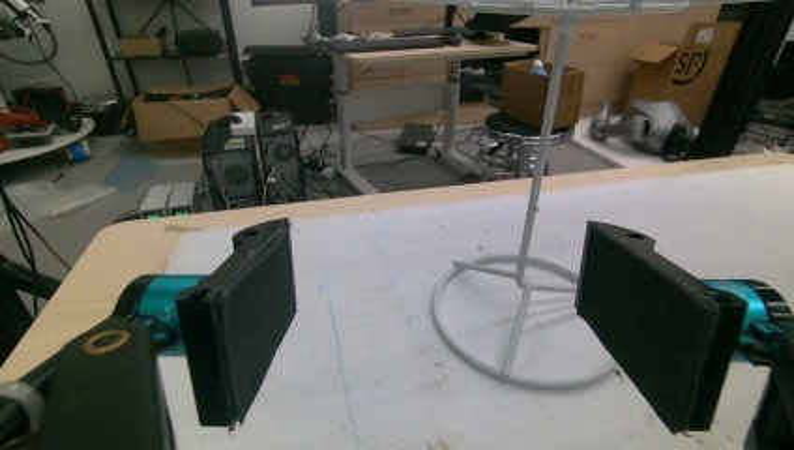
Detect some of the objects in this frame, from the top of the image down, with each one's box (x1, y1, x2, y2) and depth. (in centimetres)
white wire stand: [431, 15, 616, 390], 27.8 cm
cardboard box: [627, 22, 742, 126], 254.5 cm
cardboard box: [120, 36, 165, 58], 241.8 cm
wooden desk: [331, 41, 536, 193], 194.6 cm
cardboard box: [500, 60, 584, 129], 136.9 cm
cardboard box: [133, 84, 260, 150], 215.8 cm
round stool: [485, 112, 573, 178], 135.7 cm
black power supply unit: [397, 124, 434, 154], 239.7 cm
wooden desk: [0, 154, 794, 450], 23.3 cm

